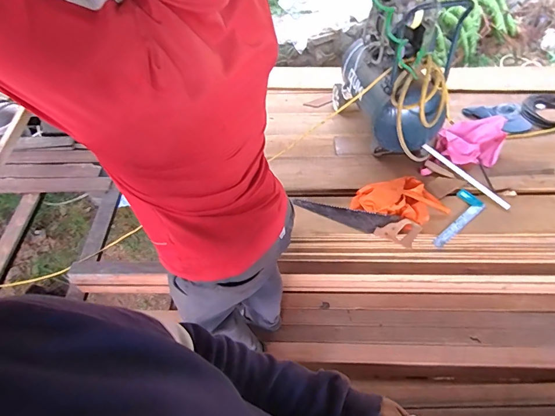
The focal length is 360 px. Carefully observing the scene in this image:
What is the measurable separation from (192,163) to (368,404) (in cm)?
37.4

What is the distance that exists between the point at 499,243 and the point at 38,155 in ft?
8.407

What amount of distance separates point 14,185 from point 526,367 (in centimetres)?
277.0

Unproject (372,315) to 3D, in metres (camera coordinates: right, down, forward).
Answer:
(0.394, 0.447, 1.504)

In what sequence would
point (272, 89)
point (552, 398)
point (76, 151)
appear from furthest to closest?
point (76, 151), point (272, 89), point (552, 398)

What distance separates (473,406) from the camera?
129.4 centimetres

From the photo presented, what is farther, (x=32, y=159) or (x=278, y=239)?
(x=32, y=159)

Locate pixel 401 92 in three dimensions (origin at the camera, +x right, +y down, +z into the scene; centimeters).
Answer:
(46.3, -43.3, 135.1)

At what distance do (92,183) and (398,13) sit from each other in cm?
181.5

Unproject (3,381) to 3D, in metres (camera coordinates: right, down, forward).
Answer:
(-0.138, 0.088, 0.182)

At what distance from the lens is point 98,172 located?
7.234 ft

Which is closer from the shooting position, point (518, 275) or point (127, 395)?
point (127, 395)

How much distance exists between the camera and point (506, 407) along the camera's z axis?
1291mm

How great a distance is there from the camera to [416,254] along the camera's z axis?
1.484m

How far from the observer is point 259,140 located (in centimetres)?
64.1

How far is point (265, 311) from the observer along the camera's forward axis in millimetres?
1361

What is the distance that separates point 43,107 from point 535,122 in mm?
2108

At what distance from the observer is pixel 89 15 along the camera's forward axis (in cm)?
28.4

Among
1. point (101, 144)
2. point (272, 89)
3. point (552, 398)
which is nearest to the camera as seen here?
point (101, 144)

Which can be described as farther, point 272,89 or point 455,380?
point 272,89

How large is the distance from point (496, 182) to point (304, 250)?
873 mm

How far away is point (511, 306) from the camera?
1471 mm

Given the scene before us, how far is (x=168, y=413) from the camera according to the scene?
8.87 inches
